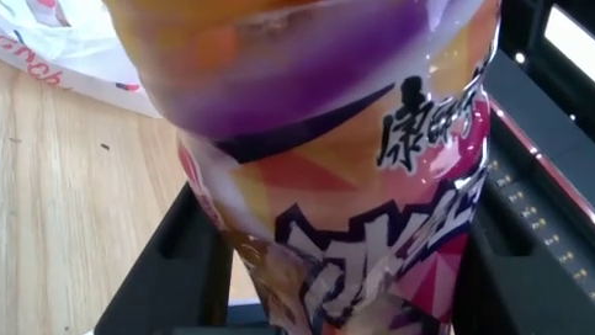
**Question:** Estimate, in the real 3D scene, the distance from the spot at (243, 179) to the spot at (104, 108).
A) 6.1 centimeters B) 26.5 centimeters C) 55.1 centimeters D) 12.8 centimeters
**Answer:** B) 26.5 centimeters

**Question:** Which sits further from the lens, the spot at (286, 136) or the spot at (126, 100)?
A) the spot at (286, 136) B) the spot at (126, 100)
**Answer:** B) the spot at (126, 100)

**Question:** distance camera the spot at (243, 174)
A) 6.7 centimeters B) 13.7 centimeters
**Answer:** A) 6.7 centimeters

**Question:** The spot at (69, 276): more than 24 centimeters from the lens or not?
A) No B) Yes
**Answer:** A) No

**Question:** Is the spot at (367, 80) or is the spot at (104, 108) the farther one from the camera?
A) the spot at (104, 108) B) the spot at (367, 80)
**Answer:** A) the spot at (104, 108)

